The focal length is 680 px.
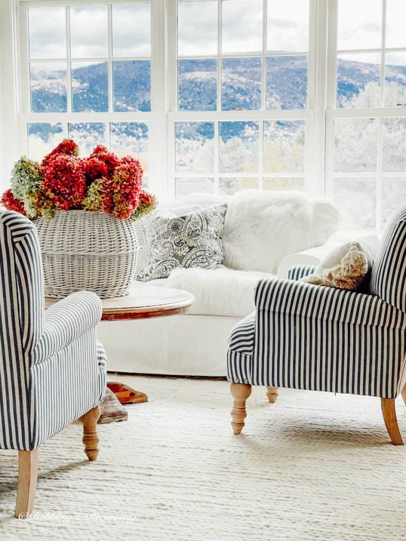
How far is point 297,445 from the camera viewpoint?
2.59 meters

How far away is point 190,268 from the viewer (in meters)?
3.80

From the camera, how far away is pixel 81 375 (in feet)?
7.18

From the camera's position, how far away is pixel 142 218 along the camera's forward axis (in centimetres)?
407

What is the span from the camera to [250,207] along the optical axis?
4.10m

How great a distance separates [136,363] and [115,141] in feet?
5.93

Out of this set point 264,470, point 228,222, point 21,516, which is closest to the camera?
point 21,516

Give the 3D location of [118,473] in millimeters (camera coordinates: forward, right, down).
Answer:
(2303, -289, 690)

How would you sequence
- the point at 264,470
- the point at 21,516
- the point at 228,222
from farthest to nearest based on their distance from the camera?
the point at 228,222, the point at 264,470, the point at 21,516

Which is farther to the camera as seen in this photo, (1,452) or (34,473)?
(1,452)

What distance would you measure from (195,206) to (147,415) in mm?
1628

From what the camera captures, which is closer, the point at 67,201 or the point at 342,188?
the point at 67,201

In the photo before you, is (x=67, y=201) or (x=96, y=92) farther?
(x=96, y=92)

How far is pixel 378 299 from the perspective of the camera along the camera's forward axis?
8.18ft

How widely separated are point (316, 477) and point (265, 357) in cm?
51

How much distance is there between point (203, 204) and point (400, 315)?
6.56 ft

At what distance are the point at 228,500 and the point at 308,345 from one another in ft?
2.33

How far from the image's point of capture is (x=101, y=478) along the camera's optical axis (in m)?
2.26

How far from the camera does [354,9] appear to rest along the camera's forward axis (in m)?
4.32

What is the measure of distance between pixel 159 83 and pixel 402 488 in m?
3.27

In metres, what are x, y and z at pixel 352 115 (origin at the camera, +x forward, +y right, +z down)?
(4.38, 0.97, -1.00)

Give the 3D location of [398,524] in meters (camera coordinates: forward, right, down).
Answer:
(1.96, 0.56, 0.73)

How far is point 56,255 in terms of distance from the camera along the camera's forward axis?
258cm
